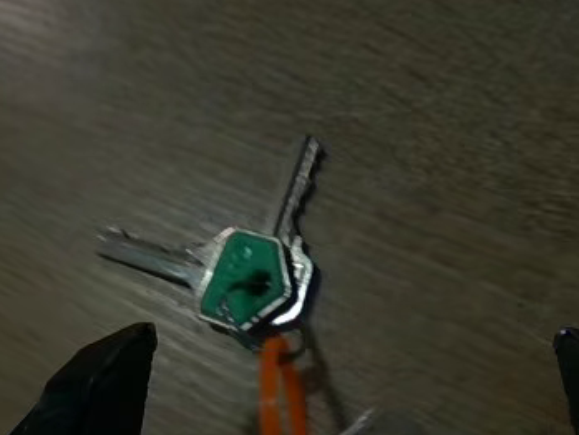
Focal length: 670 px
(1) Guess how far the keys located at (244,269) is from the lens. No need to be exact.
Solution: About 15 cm
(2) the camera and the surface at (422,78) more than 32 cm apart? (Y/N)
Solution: N
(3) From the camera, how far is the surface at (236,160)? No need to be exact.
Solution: About 17 cm
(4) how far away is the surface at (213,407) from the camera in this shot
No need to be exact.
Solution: About 14 cm
